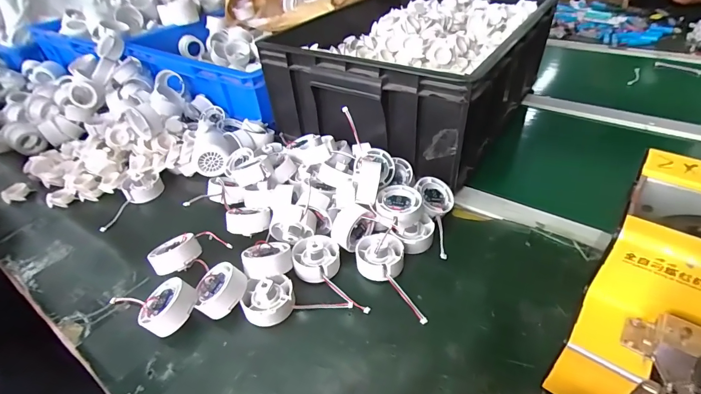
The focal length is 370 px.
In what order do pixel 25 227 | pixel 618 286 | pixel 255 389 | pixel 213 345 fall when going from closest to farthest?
pixel 618 286 → pixel 255 389 → pixel 213 345 → pixel 25 227

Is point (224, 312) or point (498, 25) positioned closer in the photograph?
point (224, 312)

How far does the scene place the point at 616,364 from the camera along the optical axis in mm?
253

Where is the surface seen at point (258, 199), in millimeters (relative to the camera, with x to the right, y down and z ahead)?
(-125, 4, 500)

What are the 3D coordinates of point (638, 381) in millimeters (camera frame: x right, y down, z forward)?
(191, 122, 245)

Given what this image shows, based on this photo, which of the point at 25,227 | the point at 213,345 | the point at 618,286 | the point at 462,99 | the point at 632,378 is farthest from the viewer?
the point at 25,227

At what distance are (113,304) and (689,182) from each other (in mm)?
567

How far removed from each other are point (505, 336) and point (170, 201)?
0.522 meters

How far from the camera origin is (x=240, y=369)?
351 mm

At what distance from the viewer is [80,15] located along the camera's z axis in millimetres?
902

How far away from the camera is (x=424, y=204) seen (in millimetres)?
467

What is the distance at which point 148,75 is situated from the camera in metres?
0.764

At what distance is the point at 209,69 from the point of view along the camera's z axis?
653 millimetres

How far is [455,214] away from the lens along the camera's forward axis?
49.4 cm

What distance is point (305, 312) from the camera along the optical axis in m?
0.393

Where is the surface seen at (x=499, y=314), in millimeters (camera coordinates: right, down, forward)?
(149, 117, 368)

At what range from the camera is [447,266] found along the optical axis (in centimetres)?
42.8

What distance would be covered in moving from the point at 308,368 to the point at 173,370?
12.9 centimetres

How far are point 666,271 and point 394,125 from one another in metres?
0.339

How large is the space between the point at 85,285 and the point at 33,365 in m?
0.273

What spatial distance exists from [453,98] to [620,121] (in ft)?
1.364

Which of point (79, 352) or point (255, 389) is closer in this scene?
point (255, 389)

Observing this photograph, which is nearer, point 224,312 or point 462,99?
point 224,312
